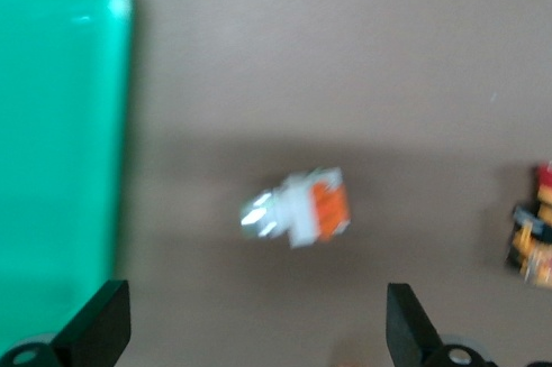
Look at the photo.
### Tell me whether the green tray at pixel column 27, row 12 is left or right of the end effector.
Left

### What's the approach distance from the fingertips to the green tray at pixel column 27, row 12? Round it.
12 cm

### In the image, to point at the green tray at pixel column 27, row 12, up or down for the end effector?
Up

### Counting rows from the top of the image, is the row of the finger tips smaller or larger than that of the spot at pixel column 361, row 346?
Smaller

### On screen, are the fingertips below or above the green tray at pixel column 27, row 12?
Below

